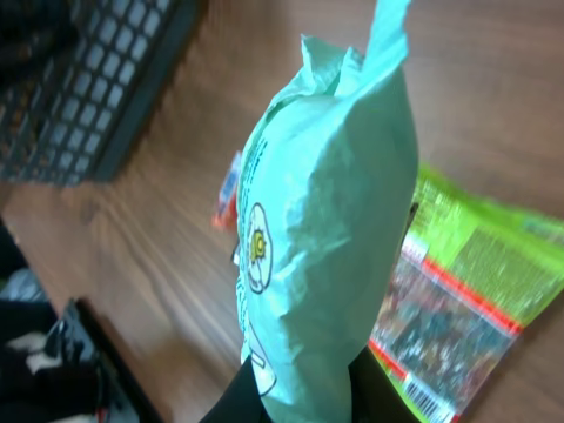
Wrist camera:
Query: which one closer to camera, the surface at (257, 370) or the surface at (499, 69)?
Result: the surface at (257, 370)
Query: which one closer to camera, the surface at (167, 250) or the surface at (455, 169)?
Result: the surface at (455, 169)
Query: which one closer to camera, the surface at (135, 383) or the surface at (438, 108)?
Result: the surface at (438, 108)
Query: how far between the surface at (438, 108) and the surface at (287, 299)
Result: roughly 29.3 cm
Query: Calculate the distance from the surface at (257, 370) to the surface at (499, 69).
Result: roughly 30.8 cm
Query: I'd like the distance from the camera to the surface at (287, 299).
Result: roughly 6.4 cm
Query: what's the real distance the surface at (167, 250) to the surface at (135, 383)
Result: roughly 16.7 cm
